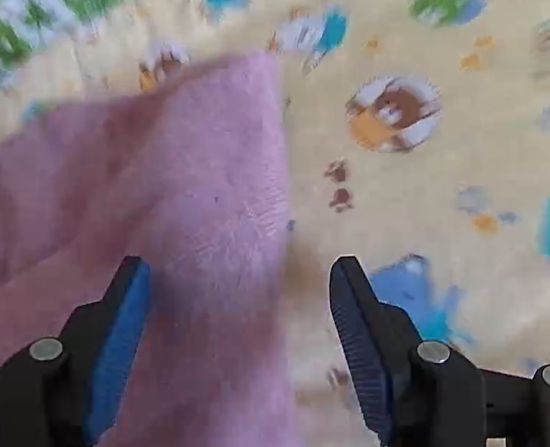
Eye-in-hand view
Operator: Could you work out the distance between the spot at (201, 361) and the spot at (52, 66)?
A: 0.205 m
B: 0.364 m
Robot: A
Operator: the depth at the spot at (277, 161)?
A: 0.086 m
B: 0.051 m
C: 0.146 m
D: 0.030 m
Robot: C
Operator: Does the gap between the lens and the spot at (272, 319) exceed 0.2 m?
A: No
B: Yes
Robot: A
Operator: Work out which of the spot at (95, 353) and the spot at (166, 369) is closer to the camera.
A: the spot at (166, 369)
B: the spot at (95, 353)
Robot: B
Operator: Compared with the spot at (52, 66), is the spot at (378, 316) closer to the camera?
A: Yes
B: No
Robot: A
